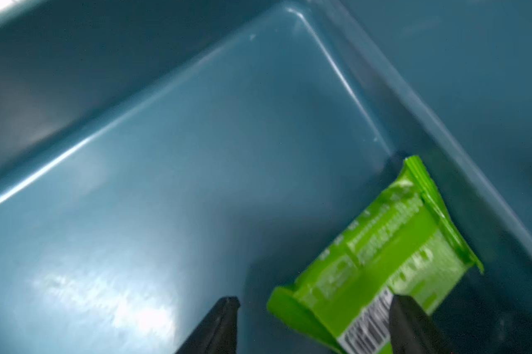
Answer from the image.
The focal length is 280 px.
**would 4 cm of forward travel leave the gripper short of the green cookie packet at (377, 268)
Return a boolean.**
False

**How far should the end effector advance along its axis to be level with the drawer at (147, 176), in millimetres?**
42

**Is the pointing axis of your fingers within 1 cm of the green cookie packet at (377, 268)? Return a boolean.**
False

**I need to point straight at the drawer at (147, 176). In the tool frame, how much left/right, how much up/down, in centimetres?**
left 7.0 and up 2.7

